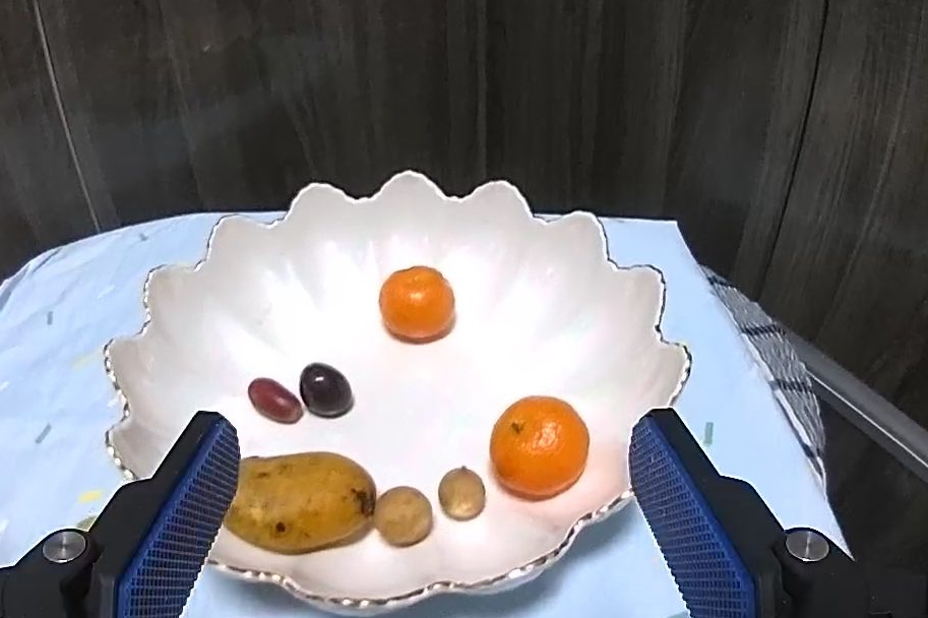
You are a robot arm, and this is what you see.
Camera depth of the large orange seen at column 539, row 440 relative to the white scalloped bowl seen at column 285, row 294: closer.
the on-screen vertical direction for getting the large orange seen at column 539, row 440 to the white scalloped bowl seen at column 285, row 294 is up
Since the large orange seen at column 539, row 440 won't move, the white scalloped bowl seen at column 285, row 294 must go to the right in the image to meet it.
